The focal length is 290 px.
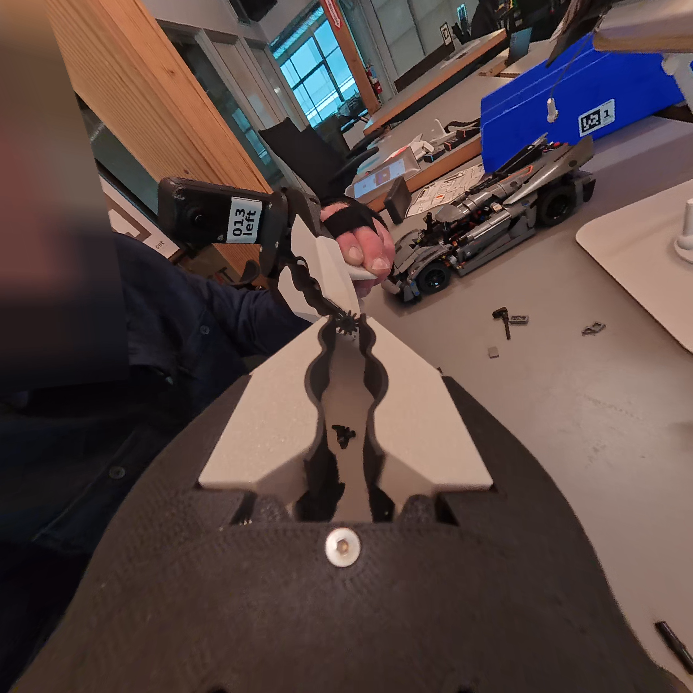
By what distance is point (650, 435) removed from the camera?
181 mm

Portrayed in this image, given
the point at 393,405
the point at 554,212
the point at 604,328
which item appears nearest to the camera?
the point at 393,405

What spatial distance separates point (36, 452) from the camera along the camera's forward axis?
22.4 centimetres

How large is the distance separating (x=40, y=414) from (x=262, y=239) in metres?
0.228

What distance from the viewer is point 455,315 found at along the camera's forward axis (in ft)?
1.148

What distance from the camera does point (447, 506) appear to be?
60 millimetres

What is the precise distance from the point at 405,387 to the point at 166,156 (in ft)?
2.831

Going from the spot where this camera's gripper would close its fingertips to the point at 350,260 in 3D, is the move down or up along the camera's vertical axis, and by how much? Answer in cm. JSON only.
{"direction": "up", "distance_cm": 4.7}

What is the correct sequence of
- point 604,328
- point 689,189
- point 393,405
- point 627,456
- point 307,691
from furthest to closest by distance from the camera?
point 689,189 → point 604,328 → point 627,456 → point 393,405 → point 307,691

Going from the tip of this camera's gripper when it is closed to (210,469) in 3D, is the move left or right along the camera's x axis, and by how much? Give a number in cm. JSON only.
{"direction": "left", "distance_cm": 3.1}

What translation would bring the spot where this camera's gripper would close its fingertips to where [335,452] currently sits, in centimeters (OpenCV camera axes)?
(-1.2, 12.6, 15.4)

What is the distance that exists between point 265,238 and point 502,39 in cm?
188.3

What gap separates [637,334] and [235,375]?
1.482ft

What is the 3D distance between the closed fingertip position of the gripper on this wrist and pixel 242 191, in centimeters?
17.1

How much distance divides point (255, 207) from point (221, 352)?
0.807 ft

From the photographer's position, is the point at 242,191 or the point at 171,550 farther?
the point at 242,191

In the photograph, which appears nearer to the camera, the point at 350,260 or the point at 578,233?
the point at 350,260

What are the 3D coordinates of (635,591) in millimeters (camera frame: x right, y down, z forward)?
(143, 122, 144)

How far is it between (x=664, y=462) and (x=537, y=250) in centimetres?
26.2

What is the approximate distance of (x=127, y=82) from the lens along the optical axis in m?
0.591

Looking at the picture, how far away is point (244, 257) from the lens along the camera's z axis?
834 mm

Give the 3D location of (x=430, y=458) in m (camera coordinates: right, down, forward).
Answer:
(0.020, 0.027, 0.069)

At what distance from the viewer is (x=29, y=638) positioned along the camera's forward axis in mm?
198

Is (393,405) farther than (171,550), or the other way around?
(393,405)

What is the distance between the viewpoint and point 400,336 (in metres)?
0.381

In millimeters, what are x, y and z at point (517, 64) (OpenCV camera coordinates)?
(589, -971, 1000)

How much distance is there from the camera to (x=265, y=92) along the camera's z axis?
4352 mm
